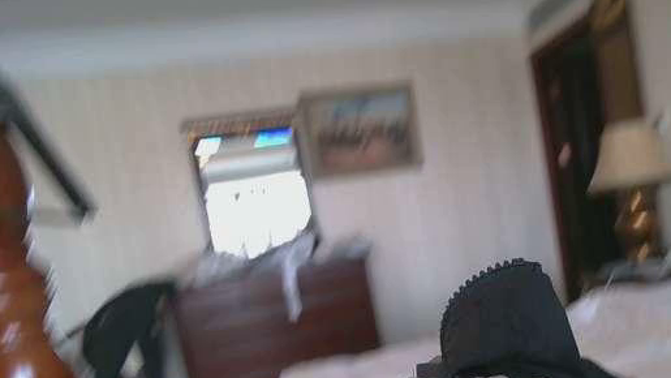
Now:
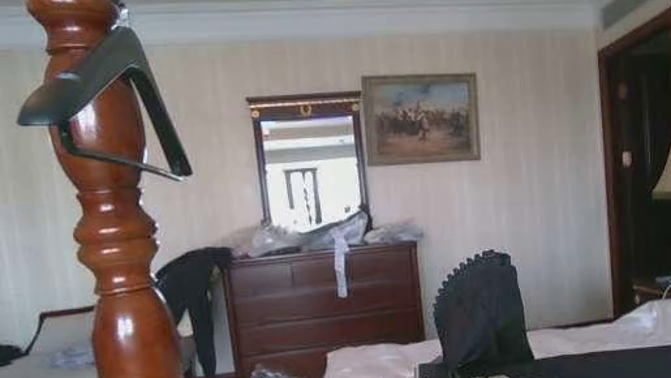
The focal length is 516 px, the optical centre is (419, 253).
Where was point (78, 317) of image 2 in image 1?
hidden
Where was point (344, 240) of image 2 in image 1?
[293, 260]
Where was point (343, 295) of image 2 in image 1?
[294, 315]
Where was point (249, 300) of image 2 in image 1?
[200, 328]
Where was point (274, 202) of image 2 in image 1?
[216, 228]
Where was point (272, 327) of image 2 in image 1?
[226, 354]
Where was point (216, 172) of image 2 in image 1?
[155, 201]
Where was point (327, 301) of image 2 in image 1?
[279, 323]
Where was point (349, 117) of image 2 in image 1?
[289, 136]
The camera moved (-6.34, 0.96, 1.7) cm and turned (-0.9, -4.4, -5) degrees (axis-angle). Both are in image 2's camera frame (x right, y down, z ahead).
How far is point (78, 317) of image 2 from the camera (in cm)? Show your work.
Match in image 1: hidden, so can't triangulate
Depth by eye ≈ 316.1 cm
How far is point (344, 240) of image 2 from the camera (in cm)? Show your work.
Match in image 1: (293, 260)
Lens distortion: small
Corrected for the turn = (293, 260) rotated by (0.9, 4.4, 5) degrees = (334, 243)
Parallax in x = 334 - 344 = -10 px
Pixels from centre = 334 - 419 = -85 px
Depth = (focal length · move right - pixels from centre · move ahead) / parallax = (516 · (-6.34) - (-85) · 1.7) / (-10) = (-3271.44 - (-144.5)) / (-10) = -3126.94 / (-10) = 312.7 cm
